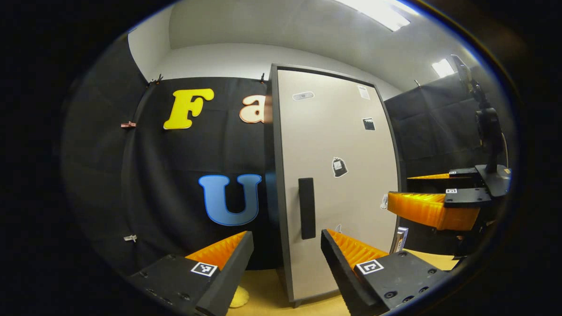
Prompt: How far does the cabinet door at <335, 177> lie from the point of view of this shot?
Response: I'd say 13.6 in.

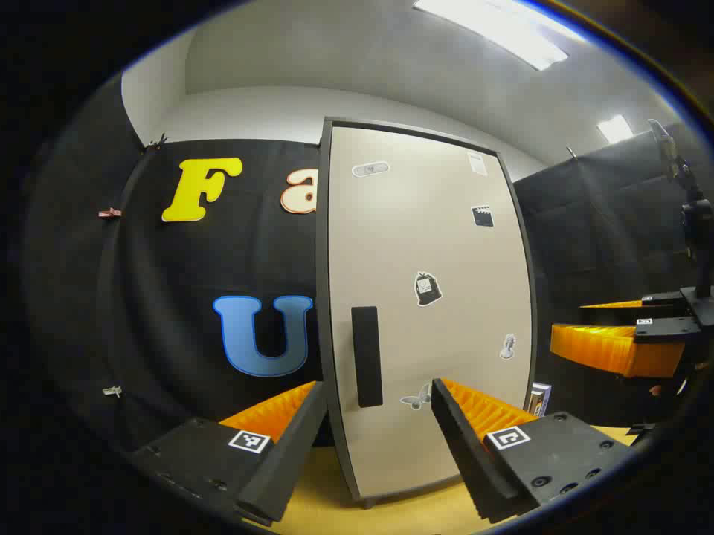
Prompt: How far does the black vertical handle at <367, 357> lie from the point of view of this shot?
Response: I'd say 11.9 in.

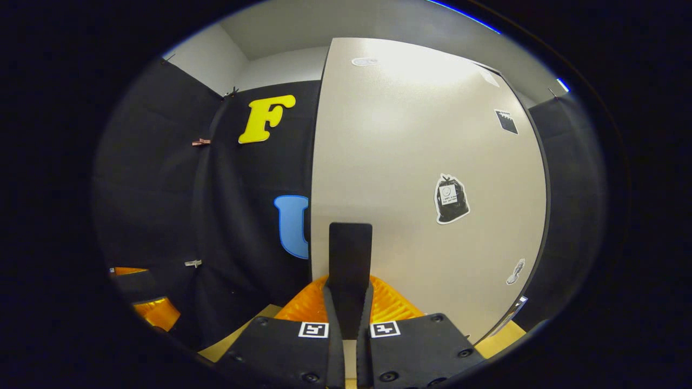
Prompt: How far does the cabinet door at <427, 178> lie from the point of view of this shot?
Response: I'd say 6.6 in.

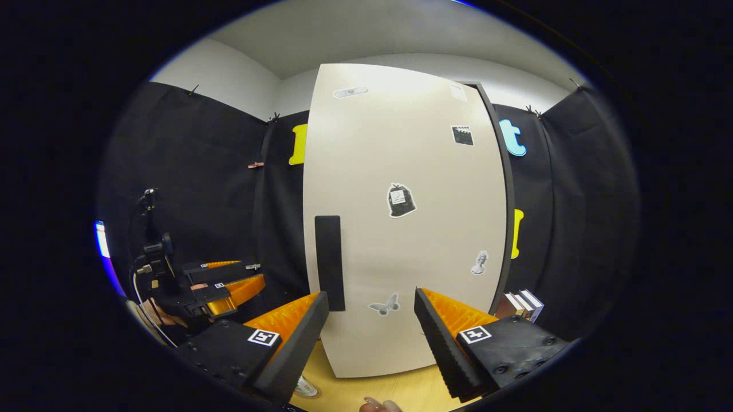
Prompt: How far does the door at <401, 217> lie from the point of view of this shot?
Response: I'd say 10.1 in.

